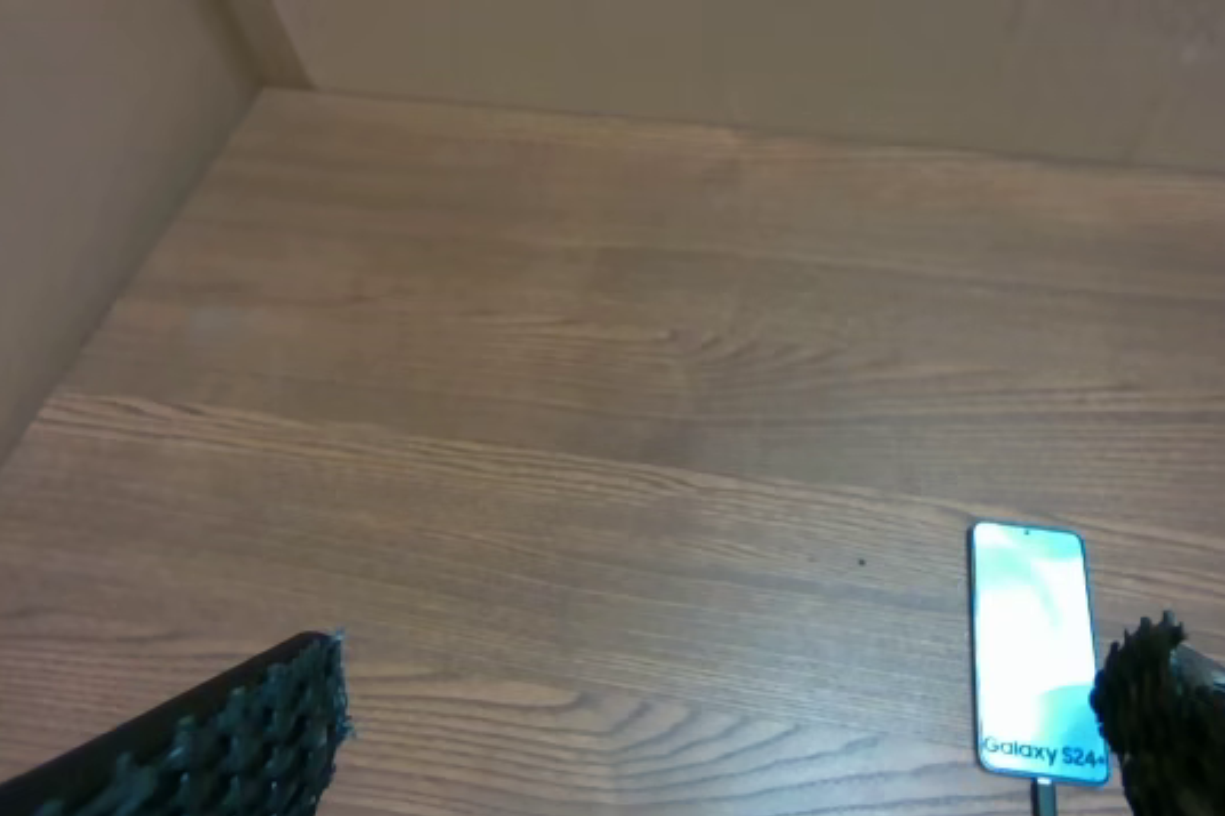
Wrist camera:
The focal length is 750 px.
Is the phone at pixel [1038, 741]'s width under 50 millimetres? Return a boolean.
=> false
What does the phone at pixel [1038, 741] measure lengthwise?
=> approx. 157 millimetres
